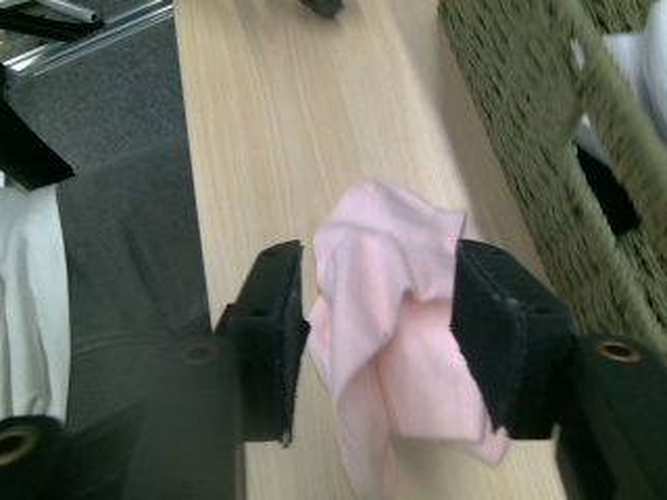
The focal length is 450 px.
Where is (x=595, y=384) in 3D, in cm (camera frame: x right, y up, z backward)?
(3.5, -1.8, -6.0)

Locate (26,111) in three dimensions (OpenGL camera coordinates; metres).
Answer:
(-0.871, 0.393, -1.285)

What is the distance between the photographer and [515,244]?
23.6 centimetres

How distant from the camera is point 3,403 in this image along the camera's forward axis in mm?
304

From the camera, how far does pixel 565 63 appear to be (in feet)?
0.49

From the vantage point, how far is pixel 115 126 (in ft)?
3.89

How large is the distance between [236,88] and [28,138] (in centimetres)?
32.5

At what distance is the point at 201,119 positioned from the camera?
30.8cm

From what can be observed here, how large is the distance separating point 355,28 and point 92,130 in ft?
3.70

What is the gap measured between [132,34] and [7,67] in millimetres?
426

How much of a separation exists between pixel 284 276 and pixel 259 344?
18mm

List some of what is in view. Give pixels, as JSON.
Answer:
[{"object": "pink cloth", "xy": [394, 321]}]

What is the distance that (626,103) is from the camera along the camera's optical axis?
125 millimetres

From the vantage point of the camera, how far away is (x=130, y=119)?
46.50 inches

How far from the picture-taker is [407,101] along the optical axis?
0.902 ft

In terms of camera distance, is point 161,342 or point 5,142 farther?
point 5,142

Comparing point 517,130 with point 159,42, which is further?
point 159,42

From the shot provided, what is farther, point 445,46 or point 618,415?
point 445,46
